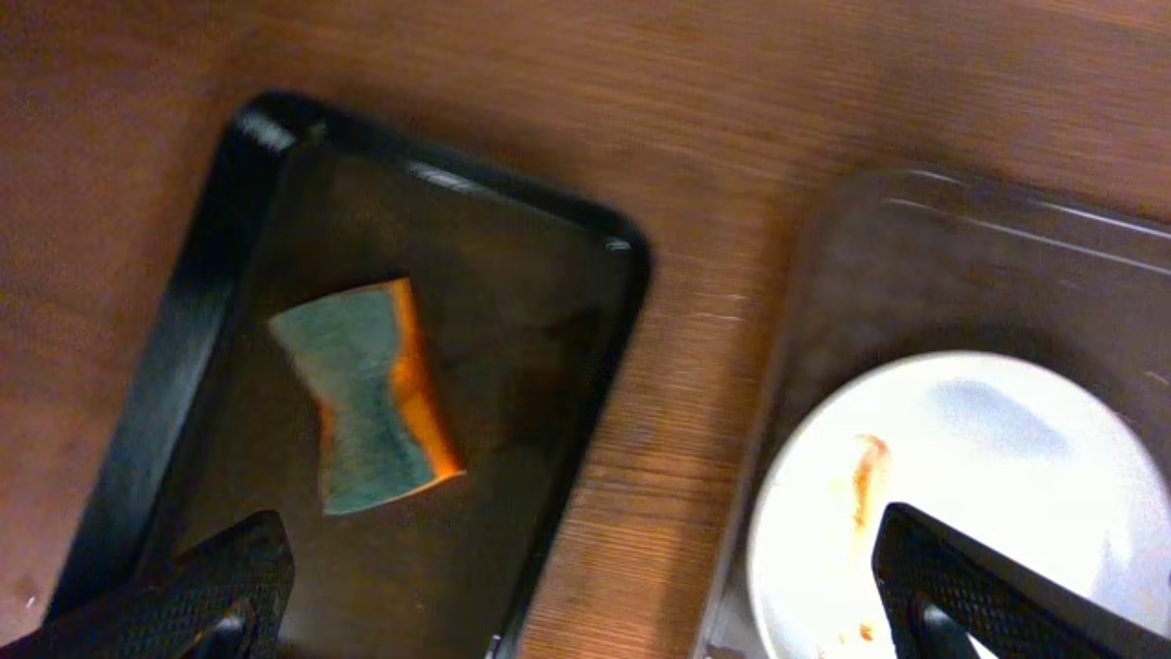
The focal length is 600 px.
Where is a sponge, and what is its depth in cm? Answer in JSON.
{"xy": [374, 392], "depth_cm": 25.6}
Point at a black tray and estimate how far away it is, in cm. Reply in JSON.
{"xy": [524, 368], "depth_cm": 28.4}
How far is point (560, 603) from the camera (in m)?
0.284
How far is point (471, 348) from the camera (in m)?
0.284
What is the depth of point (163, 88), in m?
0.288
